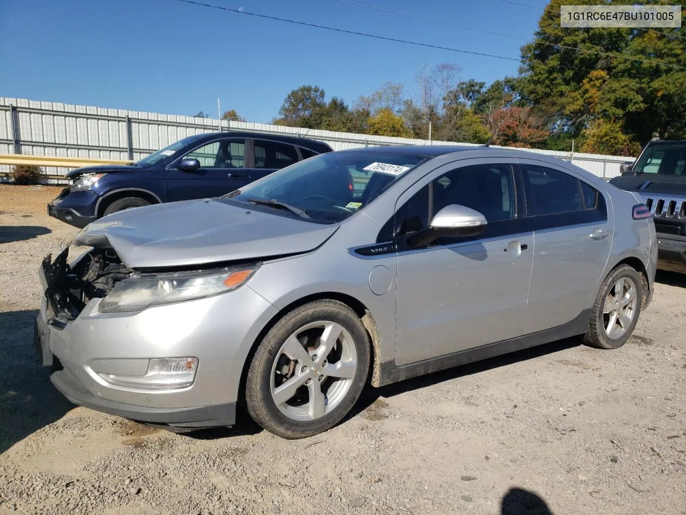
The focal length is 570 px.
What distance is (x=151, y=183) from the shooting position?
835 centimetres

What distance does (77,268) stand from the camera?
369cm

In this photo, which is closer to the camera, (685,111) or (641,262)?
(641,262)

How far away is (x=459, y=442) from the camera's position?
3281 millimetres

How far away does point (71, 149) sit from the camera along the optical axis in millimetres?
19391

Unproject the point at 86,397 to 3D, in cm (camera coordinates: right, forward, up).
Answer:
(-131, 289, -71)

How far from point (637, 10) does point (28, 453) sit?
40.6 metres

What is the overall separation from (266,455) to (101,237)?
1576 mm

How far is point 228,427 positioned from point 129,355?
2.77ft

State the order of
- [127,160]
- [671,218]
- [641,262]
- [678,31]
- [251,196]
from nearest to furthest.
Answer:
[251,196] → [641,262] → [671,218] → [127,160] → [678,31]

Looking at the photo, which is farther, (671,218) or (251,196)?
(671,218)

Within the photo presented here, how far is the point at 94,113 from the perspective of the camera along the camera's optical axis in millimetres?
19469

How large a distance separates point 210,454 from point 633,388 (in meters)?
3.09

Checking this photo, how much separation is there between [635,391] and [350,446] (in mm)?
2323

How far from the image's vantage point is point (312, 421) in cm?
319

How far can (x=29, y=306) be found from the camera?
5.33m

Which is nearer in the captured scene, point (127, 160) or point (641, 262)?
point (641, 262)

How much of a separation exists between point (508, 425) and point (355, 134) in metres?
22.0

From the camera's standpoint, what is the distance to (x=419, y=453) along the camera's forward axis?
10.3 ft

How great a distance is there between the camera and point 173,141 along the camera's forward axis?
20500 mm

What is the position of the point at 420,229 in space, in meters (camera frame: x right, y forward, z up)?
(0.49, 3.55, 0.18)

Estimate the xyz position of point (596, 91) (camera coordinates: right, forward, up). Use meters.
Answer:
(17.74, 39.50, 11.59)

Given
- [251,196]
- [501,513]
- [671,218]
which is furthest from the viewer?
[671,218]
